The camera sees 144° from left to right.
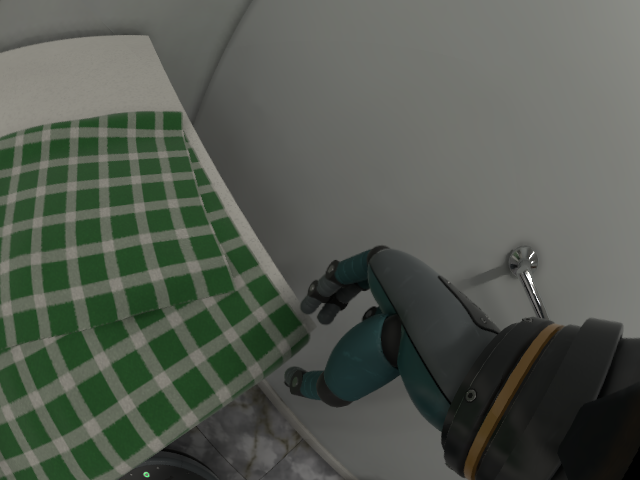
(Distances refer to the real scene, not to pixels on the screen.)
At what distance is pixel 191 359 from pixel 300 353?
584 millimetres

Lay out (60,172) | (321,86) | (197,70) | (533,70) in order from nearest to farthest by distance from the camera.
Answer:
(60,172) < (533,70) < (321,86) < (197,70)

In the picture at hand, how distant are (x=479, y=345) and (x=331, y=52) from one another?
46.2 cm

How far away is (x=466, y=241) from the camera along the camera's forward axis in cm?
33.1

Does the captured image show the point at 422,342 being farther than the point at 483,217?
No

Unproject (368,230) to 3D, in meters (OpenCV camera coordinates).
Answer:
(0.083, -0.016, 0.431)

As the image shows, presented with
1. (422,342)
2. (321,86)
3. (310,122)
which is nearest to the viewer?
(422,342)

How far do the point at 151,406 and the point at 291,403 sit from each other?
0.920 meters

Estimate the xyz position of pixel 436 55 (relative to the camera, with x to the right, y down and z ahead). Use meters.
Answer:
(0.164, -0.260, 0.265)

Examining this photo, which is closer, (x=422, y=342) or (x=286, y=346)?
(x=422, y=342)

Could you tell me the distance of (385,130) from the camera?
0.355 metres

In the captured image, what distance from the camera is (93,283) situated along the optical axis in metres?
0.132

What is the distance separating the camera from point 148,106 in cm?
24.3

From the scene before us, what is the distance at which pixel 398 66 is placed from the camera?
0.304 meters

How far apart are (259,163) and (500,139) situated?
0.474 metres

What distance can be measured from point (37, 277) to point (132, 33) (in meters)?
0.532

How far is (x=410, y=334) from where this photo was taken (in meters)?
0.081

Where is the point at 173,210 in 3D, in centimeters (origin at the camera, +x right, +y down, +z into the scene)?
(-13.4, -2.7, 20.5)

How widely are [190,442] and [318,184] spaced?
1.034 meters

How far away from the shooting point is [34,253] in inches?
4.09

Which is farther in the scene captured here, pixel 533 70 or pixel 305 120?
pixel 305 120

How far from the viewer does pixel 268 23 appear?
403mm

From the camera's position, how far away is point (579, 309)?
229mm
